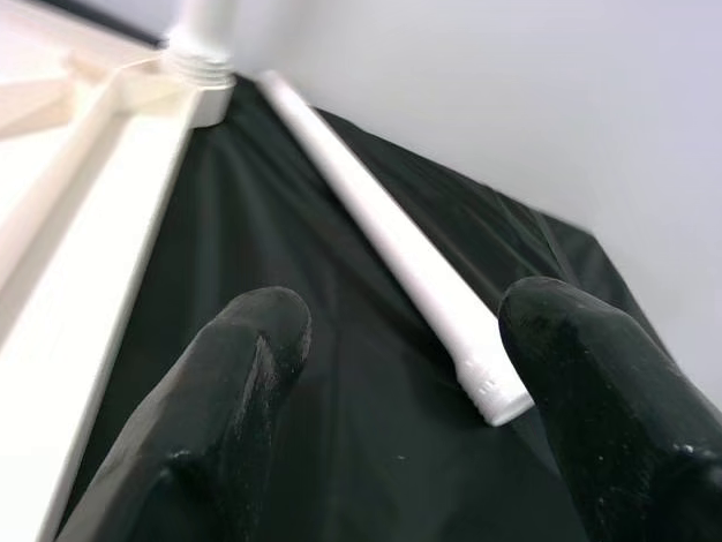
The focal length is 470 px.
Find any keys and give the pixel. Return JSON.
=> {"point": null}
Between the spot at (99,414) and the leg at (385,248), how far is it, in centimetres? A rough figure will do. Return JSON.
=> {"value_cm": 20}
